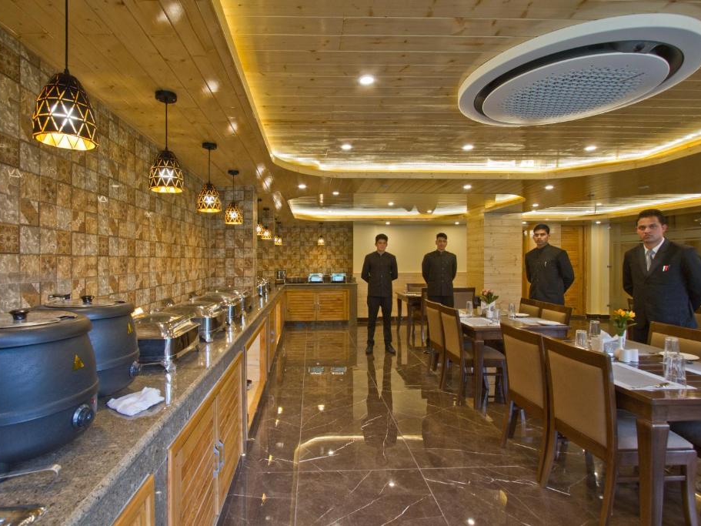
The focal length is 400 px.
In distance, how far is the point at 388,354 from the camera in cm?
600

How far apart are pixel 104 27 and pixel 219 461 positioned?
2095 millimetres

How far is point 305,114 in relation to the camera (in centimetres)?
346

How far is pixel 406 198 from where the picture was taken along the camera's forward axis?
7.15 m

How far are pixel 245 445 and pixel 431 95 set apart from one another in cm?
290

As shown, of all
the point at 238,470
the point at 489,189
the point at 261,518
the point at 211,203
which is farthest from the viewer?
the point at 489,189

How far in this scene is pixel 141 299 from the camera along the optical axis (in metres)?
3.22

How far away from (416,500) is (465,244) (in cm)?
937

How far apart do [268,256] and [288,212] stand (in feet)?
9.36

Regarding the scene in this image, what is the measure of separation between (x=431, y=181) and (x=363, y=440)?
3.56 m

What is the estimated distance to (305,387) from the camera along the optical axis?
14.4 ft

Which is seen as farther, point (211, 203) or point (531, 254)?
point (531, 254)

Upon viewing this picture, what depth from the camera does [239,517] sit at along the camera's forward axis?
7.14 ft

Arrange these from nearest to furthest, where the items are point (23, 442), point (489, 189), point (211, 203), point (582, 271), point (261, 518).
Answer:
point (23, 442), point (261, 518), point (211, 203), point (489, 189), point (582, 271)

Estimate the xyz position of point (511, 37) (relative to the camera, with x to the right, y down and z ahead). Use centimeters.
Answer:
(92, -129, 229)

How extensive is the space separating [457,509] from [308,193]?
5.09 metres

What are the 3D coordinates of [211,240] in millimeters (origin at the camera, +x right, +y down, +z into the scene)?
(-1909, -307, 5467)

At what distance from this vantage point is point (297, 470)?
2.64m

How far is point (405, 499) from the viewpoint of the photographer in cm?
234

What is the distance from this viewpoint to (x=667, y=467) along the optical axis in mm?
2656

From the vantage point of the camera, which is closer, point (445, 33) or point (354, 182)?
point (445, 33)

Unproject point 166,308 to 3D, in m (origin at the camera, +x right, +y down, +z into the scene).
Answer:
(-1.22, 0.30, 2.65)

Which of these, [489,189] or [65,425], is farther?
[489,189]
